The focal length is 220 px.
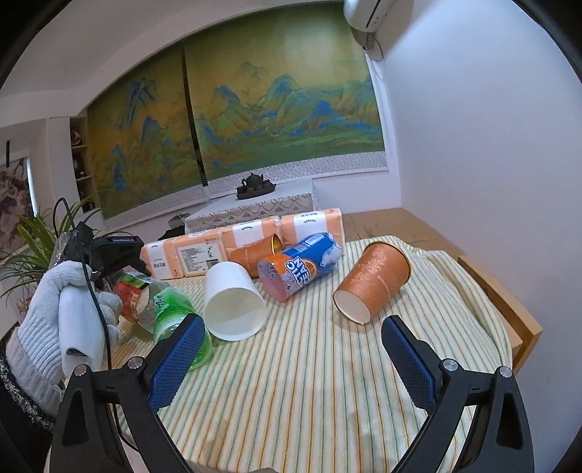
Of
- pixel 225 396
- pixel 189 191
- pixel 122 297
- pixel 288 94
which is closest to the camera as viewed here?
pixel 225 396

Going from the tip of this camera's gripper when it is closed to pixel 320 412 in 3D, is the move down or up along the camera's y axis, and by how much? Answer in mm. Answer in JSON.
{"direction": "down", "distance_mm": 100}

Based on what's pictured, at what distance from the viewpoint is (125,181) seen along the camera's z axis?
1.74 metres

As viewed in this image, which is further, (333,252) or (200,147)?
(200,147)

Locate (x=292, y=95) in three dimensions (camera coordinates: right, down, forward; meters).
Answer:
(0.002, -1.200, 1.422)

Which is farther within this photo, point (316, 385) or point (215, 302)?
point (215, 302)

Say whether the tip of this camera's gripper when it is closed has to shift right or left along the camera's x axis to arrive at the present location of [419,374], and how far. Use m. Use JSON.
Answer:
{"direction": "right", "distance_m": 0.048}

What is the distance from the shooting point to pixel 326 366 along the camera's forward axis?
20.3cm

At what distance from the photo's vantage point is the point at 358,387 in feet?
0.56

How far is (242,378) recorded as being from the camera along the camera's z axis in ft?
0.67

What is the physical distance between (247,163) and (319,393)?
175.8 centimetres

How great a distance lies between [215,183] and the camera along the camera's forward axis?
1748mm

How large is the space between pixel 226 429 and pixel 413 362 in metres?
0.17

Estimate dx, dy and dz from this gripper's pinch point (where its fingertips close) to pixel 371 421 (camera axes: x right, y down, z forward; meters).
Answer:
(0.063, 0.101, 0.007)

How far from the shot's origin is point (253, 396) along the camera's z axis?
182mm

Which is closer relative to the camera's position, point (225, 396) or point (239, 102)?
point (225, 396)

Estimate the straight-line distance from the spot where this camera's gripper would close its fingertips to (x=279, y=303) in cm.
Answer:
19.4

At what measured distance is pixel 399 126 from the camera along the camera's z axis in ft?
4.35

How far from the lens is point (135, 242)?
0.26m

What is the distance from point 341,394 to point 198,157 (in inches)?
76.01

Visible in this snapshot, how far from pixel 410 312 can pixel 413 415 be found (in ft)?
0.45

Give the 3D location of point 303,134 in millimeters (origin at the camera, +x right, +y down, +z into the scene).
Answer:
(82, -897, 1556)

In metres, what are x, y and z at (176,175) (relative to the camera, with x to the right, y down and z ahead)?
(-1.020, -0.672, 1.719)

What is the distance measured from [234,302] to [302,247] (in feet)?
0.44

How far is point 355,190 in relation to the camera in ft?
5.62

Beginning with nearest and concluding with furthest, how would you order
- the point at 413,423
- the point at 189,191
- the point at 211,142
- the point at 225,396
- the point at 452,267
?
1. the point at 413,423
2. the point at 225,396
3. the point at 452,267
4. the point at 211,142
5. the point at 189,191

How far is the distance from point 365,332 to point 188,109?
203.3 cm
